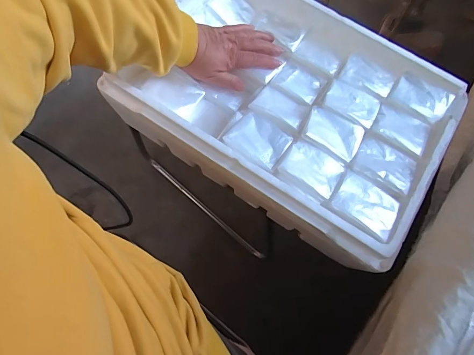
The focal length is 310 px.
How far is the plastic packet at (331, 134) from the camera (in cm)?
43.9
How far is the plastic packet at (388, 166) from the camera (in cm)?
43.0
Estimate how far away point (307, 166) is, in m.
0.404
